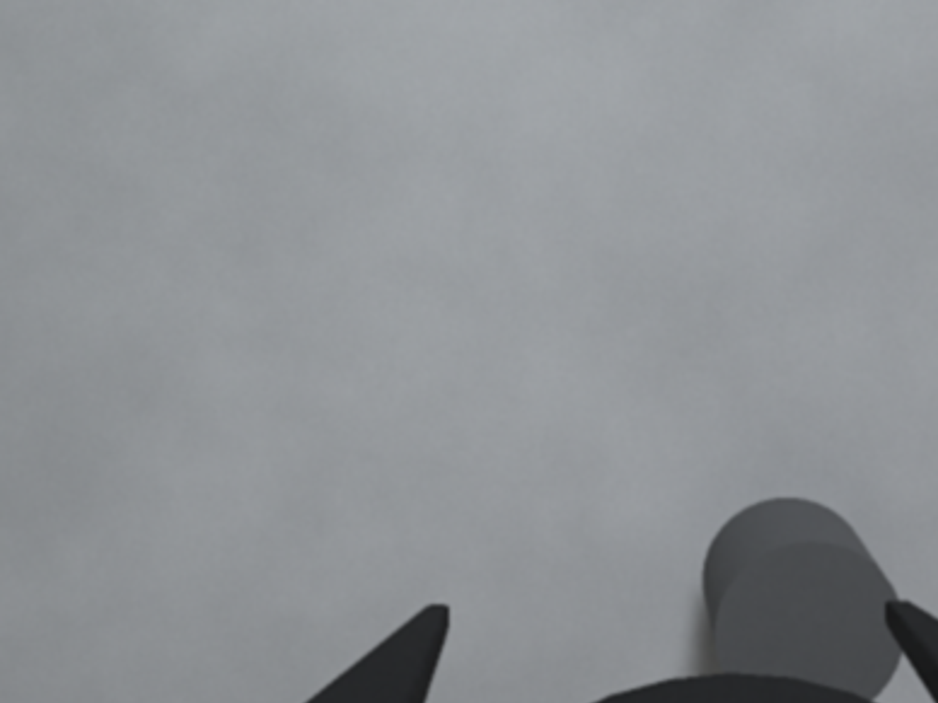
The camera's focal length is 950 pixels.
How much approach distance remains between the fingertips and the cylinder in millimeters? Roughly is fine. about 46 mm
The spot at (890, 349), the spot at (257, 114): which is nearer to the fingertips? the spot at (890, 349)
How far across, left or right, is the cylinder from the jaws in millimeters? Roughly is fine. right by 30 mm
